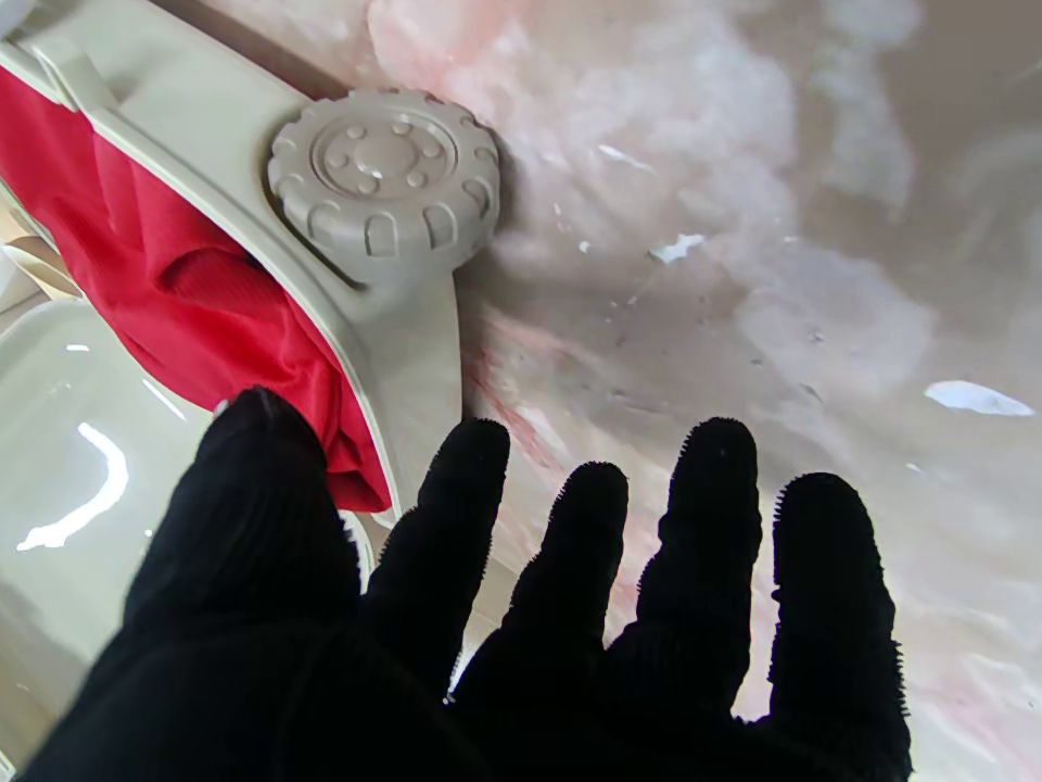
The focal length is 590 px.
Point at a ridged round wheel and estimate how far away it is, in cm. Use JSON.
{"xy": [386, 159], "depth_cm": 14.5}
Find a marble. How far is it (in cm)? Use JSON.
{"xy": [815, 251], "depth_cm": 12.3}
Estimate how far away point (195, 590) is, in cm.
6.3
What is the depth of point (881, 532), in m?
0.167
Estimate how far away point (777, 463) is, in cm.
17.4
